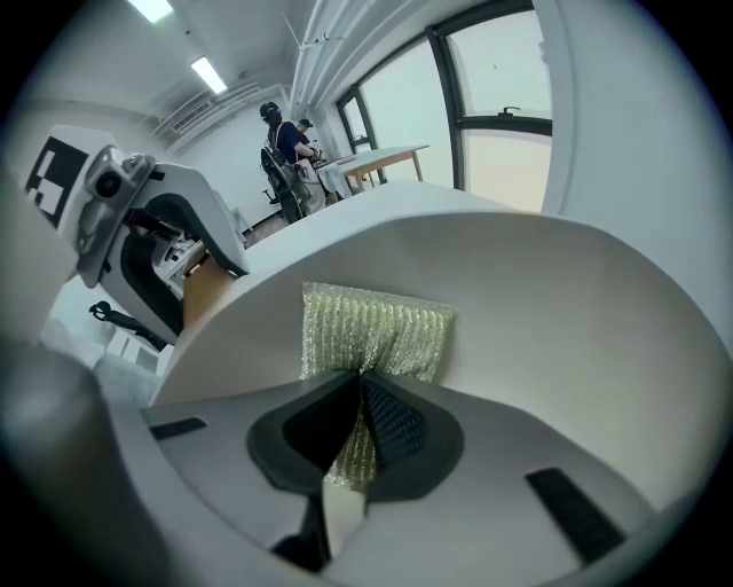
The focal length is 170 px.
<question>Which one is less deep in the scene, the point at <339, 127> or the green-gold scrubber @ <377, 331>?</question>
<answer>green-gold scrubber @ <377, 331></answer>
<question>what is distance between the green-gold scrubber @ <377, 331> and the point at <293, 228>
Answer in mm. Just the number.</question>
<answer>420</answer>
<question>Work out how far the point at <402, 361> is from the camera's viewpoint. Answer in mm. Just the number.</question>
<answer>118</answer>
